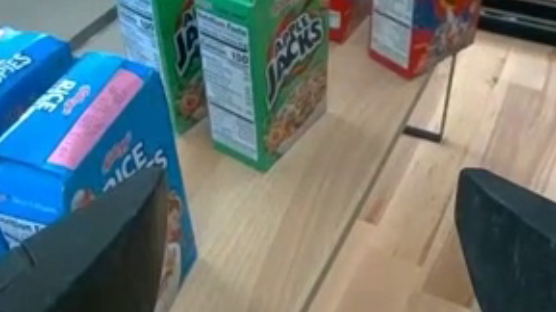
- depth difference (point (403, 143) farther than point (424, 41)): 17cm
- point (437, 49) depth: 46cm
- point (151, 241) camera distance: 9cm
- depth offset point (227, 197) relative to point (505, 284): 28cm
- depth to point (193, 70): 38cm
